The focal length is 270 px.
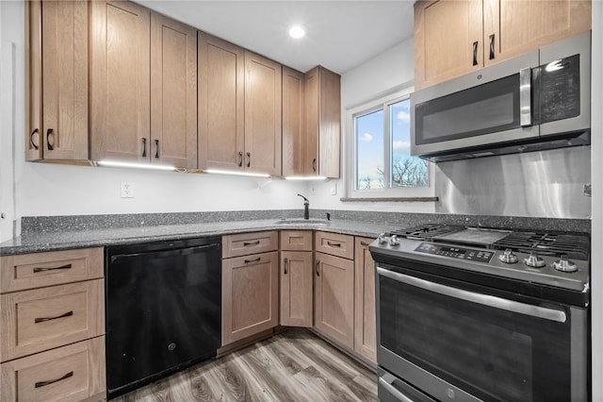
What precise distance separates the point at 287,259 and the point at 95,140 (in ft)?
5.16

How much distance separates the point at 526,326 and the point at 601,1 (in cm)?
98

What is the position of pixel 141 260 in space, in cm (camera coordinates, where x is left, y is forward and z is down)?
(96, 159, 36)

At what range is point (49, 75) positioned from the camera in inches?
61.7

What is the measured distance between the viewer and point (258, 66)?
8.13ft

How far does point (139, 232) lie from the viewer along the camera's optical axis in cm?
176

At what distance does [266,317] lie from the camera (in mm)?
2168

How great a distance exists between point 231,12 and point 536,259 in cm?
226

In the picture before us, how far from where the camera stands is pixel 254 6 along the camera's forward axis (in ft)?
6.01

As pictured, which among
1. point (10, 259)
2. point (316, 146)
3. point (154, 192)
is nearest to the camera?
point (10, 259)

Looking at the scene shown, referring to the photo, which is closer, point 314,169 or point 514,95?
point 514,95

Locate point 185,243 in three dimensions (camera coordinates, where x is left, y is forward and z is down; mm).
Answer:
(769, 1759, 283)

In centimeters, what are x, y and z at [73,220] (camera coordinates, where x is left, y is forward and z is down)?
(158, 184, 13)

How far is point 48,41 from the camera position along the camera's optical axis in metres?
1.57

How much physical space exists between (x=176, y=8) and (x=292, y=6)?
82 centimetres

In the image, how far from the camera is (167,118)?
1.98m

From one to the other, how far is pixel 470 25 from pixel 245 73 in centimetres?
172

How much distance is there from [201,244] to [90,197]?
895 mm

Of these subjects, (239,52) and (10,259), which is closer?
(10,259)

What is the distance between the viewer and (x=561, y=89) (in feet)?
3.78

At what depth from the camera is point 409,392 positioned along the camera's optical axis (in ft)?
4.35

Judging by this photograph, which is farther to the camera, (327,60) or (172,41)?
(327,60)

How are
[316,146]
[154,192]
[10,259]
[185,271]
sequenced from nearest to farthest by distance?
[10,259] → [185,271] → [154,192] → [316,146]
